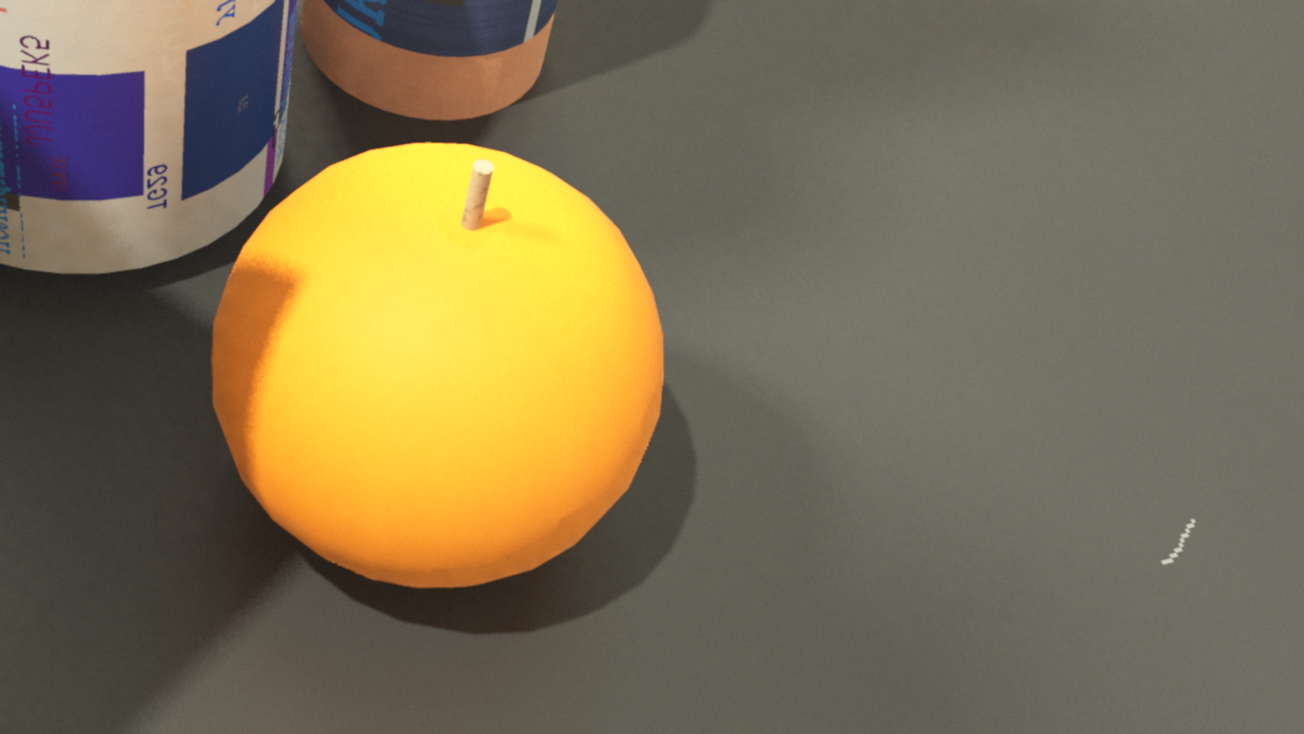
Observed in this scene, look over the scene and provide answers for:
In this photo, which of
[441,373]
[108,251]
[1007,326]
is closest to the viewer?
[441,373]

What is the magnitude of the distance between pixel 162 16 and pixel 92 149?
25mm

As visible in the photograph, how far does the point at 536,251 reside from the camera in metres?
0.222

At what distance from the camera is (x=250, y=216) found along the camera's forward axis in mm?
289

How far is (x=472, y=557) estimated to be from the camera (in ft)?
0.739

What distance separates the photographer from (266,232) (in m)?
0.228

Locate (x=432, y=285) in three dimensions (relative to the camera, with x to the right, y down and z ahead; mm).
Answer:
(-27, -10, 215)

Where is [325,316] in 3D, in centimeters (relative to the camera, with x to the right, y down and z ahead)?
(-4.0, -0.6, 21.4)

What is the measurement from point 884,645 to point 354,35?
0.450 ft

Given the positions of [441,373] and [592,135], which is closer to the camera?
[441,373]

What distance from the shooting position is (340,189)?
226 millimetres

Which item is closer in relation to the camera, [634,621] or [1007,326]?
[634,621]

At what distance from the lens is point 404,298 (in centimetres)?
21.4

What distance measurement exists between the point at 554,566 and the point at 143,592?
0.192ft

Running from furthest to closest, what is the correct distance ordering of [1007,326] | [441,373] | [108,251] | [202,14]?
[1007,326] > [108,251] > [202,14] > [441,373]

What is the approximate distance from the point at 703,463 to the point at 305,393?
8.2cm

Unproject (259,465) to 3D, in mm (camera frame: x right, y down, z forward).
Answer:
(-50, 13, 224)

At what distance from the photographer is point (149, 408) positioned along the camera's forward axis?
0.856ft

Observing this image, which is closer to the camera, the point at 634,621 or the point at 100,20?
the point at 100,20

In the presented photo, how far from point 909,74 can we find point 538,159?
85 mm

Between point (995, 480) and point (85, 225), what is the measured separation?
14.9 cm

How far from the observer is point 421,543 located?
8.72 inches

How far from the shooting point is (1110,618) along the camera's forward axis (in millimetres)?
277
